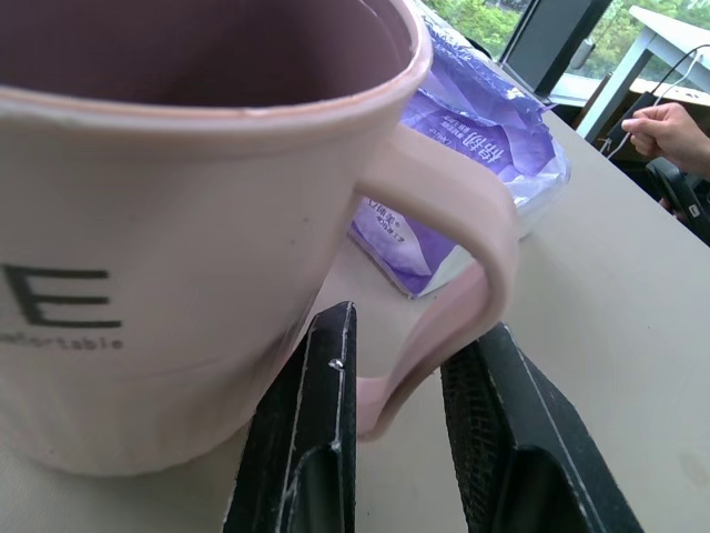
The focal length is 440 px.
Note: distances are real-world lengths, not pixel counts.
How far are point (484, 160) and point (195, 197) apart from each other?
6.04 inches

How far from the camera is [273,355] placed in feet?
0.255

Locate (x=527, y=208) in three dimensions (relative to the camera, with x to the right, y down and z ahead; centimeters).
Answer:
(6.6, -2.2, 16.1)

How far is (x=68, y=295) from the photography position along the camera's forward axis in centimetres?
4.8

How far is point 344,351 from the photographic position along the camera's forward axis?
0.236ft

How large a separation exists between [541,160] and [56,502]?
17.7 centimetres

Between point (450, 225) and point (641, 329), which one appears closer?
point (450, 225)

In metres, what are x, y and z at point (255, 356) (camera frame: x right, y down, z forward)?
(-0.016, 0.015, 0.073)

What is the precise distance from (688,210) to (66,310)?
47.6cm

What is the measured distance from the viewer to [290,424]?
0.061m

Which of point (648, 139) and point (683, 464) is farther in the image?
point (648, 139)

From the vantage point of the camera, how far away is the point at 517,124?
171 millimetres

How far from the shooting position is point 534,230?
0.750 feet

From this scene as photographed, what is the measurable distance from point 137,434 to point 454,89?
0.584 feet

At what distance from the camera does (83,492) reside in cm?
9.3

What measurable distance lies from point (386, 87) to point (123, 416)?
6.6 cm

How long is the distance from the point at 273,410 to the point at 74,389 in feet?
0.093

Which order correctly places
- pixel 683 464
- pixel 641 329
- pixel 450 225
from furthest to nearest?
pixel 641 329 > pixel 683 464 > pixel 450 225

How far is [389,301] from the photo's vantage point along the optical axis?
16.4cm

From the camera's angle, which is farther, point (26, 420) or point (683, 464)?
point (683, 464)

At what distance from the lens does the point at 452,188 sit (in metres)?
0.060

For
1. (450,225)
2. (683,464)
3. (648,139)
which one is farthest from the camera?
(648,139)

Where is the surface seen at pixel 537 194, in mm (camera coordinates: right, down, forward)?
(68, -26, 158)
